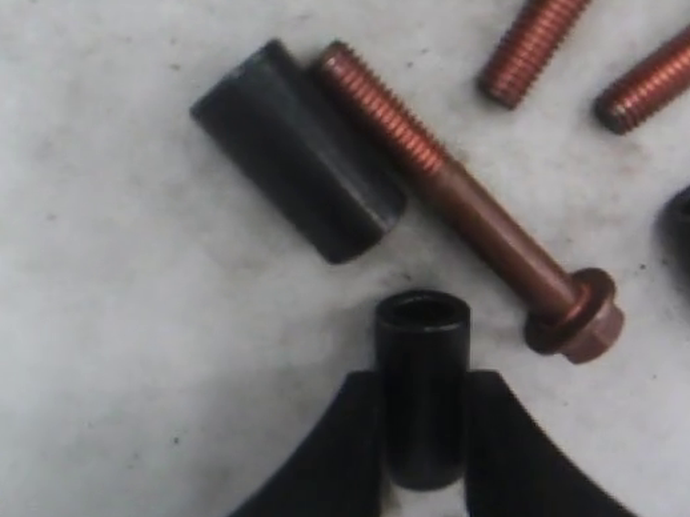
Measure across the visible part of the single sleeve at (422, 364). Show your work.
True size: about 3.6 cm
Edge pixels: (422, 289), (422, 491)
Size in the image = 491 - 289 = 202 px
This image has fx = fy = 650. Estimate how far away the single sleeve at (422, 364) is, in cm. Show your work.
Depth = focal length * true size / size in the image = 650 * 3.6 / 202 = 11.6 cm
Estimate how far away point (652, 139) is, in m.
0.13
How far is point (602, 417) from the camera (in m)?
0.14
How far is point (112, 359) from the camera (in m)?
0.12
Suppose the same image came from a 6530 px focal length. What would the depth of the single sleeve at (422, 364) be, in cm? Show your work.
Depth = focal length * true size / size in the image = 6530 * 3.6 / 202 = 116.4 cm
